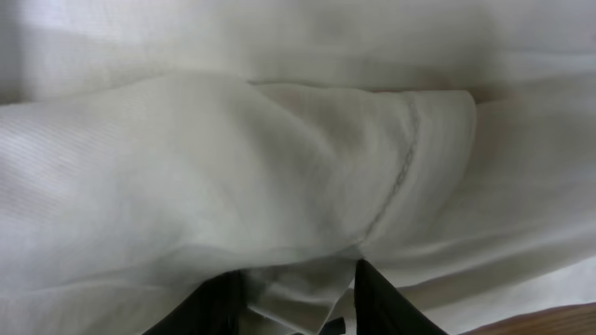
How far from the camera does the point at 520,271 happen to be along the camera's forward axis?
0.448 feet

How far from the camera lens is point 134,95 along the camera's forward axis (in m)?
0.07

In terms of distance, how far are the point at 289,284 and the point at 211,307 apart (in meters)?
0.04

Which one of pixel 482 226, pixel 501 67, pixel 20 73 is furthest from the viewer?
pixel 482 226

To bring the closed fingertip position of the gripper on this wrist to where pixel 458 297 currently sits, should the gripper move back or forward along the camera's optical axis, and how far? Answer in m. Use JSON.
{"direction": "forward", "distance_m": 0.036}

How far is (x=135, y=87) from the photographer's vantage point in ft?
0.23

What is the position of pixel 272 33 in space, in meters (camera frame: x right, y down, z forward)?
(-0.006, -0.033, 0.073)

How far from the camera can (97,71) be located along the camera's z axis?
0.223 ft

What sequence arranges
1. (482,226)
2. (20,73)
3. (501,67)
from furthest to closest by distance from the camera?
(482,226) → (501,67) → (20,73)

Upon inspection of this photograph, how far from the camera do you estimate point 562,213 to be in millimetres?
127

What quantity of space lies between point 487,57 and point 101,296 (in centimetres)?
13.7

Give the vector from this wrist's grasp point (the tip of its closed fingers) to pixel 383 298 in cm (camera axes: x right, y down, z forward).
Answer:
(2.0, -0.4, -2.7)

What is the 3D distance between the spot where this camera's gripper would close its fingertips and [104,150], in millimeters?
63

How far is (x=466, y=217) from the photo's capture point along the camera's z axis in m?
0.11

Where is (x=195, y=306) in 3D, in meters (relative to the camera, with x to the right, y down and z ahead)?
(-0.022, 0.030, 0.065)

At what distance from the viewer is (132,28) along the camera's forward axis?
65 mm

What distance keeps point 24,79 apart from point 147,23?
2.9cm

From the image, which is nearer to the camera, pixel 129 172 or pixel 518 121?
pixel 129 172

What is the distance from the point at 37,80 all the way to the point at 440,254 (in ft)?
0.44

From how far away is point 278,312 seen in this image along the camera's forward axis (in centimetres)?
10.2

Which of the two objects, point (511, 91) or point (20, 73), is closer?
point (20, 73)

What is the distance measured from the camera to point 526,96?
0.10m

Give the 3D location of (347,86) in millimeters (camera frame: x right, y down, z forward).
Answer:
(14, -23, 86)

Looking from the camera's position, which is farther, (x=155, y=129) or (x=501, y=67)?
(x=501, y=67)

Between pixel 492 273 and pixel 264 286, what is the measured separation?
10.3cm

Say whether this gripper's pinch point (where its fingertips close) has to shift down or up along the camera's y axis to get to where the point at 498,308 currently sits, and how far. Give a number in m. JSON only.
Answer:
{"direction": "down", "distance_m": 0.035}

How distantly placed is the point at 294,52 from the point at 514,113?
0.08 metres
